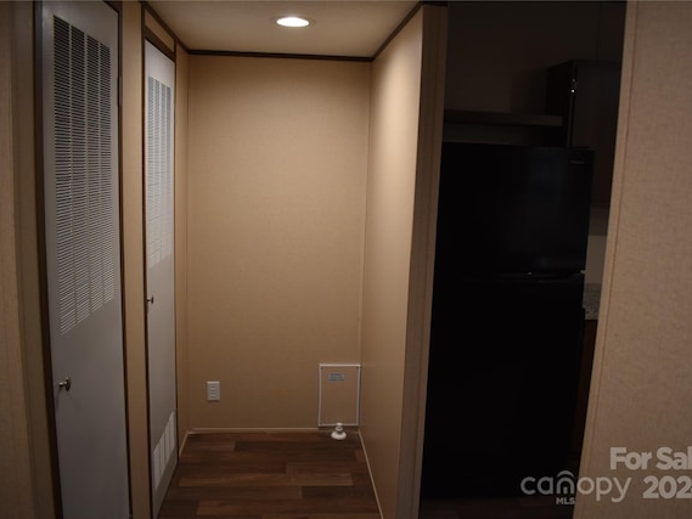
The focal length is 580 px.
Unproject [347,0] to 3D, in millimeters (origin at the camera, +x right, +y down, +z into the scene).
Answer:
(4, -968, 2162)

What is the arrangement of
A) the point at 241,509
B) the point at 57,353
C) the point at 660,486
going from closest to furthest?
the point at 660,486 → the point at 57,353 → the point at 241,509

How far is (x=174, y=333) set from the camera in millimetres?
3108

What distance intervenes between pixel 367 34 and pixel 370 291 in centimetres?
137

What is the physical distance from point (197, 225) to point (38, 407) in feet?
6.80

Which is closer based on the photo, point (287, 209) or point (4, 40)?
point (4, 40)

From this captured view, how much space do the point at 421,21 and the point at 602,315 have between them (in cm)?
147

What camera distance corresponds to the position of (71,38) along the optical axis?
1553mm

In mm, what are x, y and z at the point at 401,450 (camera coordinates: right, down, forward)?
(236, 806, 2443)

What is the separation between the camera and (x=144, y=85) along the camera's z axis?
2290 millimetres

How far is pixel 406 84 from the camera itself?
241 cm

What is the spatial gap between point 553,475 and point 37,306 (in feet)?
8.67

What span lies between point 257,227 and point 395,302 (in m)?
1.22

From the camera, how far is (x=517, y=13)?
3366 millimetres

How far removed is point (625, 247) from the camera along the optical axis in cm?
97

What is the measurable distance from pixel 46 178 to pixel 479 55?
265 cm

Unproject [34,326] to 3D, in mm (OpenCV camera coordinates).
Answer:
(-752, 162, 1398)

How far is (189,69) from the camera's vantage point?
10.7 feet

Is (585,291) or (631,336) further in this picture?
(585,291)

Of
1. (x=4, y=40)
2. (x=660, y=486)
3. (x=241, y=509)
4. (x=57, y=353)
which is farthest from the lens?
(x=241, y=509)

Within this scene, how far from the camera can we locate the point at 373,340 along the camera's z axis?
3174 millimetres

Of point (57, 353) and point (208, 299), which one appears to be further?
point (208, 299)

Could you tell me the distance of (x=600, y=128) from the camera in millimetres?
3073
